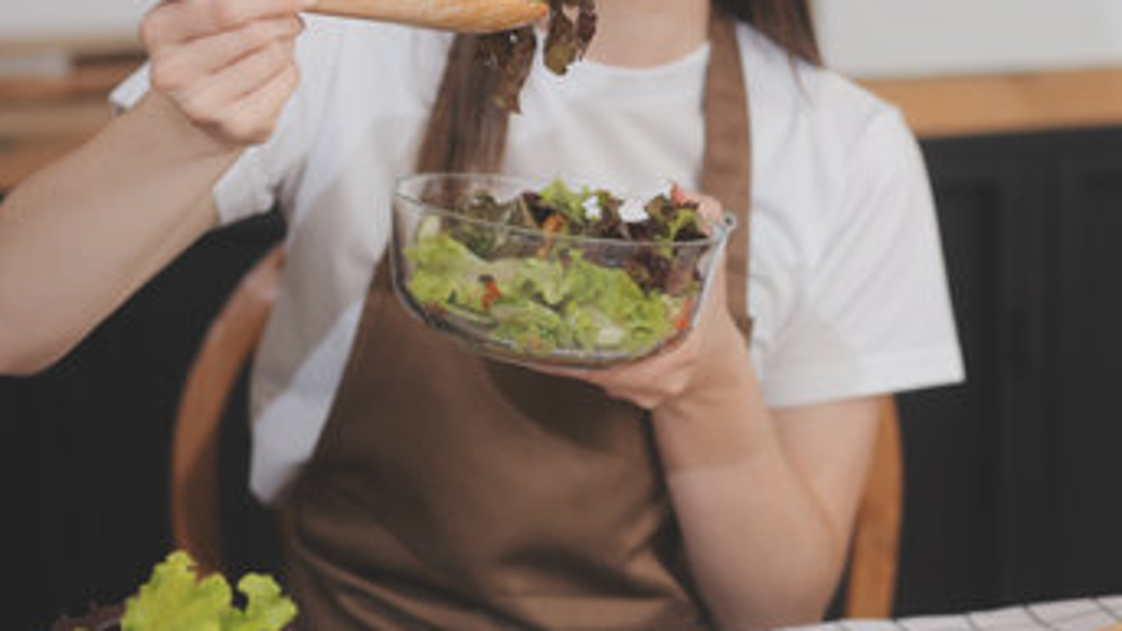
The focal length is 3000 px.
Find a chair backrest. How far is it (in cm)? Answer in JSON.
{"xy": [237, 351], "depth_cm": 183.9}
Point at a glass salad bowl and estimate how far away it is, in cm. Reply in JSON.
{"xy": [551, 266], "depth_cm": 145.4}
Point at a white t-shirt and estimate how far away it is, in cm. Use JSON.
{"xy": [606, 138], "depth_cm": 181.9}
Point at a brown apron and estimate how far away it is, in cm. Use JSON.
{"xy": [495, 482], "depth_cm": 173.2}
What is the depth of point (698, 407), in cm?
171.6
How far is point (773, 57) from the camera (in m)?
1.873
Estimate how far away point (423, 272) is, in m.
1.496
